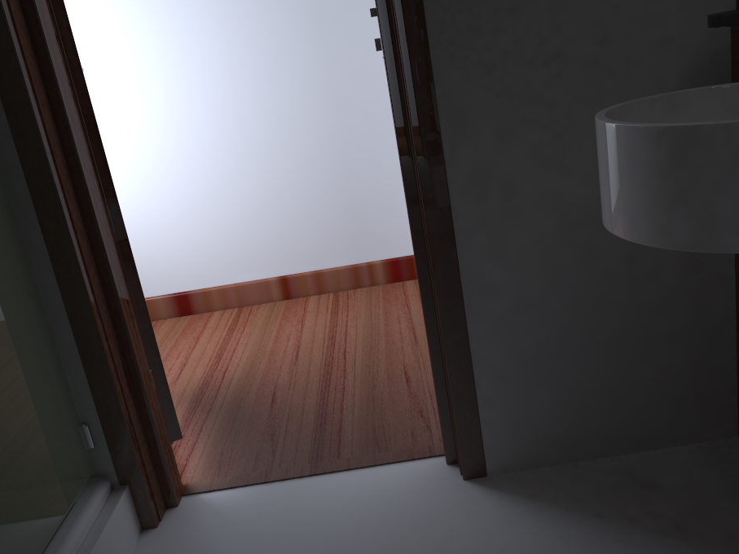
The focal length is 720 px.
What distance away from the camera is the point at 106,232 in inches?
65.4

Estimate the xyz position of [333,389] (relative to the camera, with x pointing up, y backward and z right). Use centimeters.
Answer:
(-36, -232, -11)

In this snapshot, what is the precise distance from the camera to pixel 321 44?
2944 mm

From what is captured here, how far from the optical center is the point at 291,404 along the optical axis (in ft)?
7.44

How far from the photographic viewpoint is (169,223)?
10.4 feet

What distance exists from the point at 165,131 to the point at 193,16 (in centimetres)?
48

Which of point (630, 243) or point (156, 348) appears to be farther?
point (156, 348)

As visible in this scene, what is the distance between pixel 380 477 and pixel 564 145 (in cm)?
92

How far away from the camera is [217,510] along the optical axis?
1.80 meters

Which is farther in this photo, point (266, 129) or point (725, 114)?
point (266, 129)

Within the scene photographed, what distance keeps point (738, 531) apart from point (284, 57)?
234cm

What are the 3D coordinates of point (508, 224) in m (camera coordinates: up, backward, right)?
(0.11, -1.55, 0.30)

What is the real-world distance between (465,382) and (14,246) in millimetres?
1012

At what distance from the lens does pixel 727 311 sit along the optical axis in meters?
1.61

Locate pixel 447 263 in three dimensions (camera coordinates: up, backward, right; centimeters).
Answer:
(3, -157, 17)

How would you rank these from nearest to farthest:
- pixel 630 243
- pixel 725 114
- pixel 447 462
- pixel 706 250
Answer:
pixel 706 250 → pixel 725 114 → pixel 630 243 → pixel 447 462

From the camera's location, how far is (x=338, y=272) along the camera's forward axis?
127 inches

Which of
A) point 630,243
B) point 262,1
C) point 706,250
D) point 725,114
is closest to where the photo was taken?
point 706,250

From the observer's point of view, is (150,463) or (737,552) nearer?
(737,552)

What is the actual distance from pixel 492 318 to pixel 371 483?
528 mm

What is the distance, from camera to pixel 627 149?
967 mm

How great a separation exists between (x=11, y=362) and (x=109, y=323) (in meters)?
0.27

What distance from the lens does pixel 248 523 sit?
173 cm
